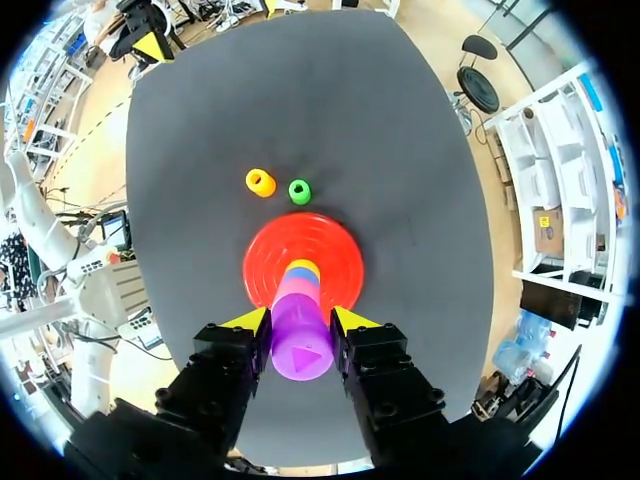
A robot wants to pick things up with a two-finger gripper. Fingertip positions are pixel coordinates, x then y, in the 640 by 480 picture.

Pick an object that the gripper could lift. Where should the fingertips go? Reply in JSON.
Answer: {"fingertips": [[250, 198], [274, 171]]}

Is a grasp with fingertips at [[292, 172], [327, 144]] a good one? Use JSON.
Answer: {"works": false, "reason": "misses"}

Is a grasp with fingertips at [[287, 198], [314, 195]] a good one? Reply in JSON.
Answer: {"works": true}

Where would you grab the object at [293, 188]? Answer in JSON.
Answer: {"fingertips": [[284, 199], [316, 188]]}

